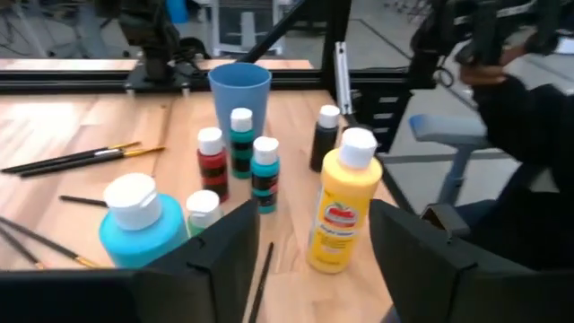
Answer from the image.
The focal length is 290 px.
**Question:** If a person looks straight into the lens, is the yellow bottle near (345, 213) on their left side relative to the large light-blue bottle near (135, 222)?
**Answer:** Yes

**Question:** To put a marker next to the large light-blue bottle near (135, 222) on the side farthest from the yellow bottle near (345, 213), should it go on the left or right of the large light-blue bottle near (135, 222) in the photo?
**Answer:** Left

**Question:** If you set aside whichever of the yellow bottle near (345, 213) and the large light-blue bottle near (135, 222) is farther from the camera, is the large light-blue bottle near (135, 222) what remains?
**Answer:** Yes

